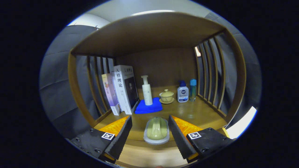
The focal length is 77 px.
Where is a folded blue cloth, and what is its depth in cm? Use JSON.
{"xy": [149, 108], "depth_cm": 35.4}
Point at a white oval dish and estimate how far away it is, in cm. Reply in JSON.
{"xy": [155, 140], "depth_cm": 15.7}
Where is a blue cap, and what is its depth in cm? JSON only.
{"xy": [182, 83], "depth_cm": 37.9}
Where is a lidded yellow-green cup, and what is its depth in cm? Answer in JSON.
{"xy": [166, 95], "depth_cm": 39.8}
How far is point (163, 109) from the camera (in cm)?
36.8
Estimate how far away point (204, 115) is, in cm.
23.9
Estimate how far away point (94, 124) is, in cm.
22.4
